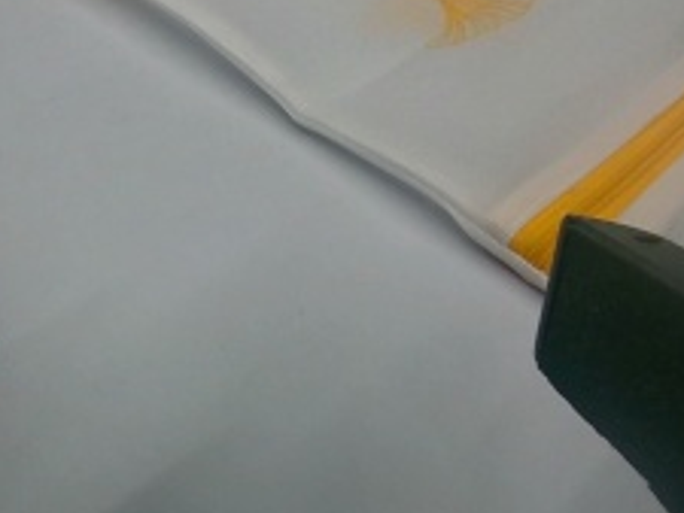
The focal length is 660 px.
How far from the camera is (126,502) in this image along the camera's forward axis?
115mm

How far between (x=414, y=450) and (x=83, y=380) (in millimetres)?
68

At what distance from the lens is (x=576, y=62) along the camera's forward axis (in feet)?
0.731

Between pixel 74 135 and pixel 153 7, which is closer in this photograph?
pixel 74 135

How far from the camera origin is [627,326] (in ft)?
0.296

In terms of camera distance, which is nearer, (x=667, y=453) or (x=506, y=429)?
(x=667, y=453)

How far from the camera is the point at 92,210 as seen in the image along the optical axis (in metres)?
0.163

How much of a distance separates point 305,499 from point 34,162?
118 millimetres

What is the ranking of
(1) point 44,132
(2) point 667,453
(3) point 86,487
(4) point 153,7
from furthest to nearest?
(4) point 153,7 → (1) point 44,132 → (3) point 86,487 → (2) point 667,453

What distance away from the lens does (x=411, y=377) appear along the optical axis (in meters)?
0.142

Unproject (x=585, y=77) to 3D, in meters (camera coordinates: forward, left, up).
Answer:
(0.219, -0.073, 0.055)

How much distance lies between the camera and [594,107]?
0.209 m

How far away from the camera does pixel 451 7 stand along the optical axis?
23.8cm

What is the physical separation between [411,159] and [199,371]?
87 mm

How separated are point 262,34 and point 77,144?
72 mm

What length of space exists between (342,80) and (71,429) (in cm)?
13.5

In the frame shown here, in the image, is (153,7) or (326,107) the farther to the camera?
(153,7)

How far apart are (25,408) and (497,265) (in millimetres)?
112

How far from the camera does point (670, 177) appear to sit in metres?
0.193

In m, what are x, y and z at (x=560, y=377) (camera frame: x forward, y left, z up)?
(0.101, -0.031, -0.018)

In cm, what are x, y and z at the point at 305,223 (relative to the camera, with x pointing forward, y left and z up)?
(16.9, 1.0, 0.8)

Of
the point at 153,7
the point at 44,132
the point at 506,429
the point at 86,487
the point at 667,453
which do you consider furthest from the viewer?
the point at 153,7

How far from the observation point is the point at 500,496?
127 mm
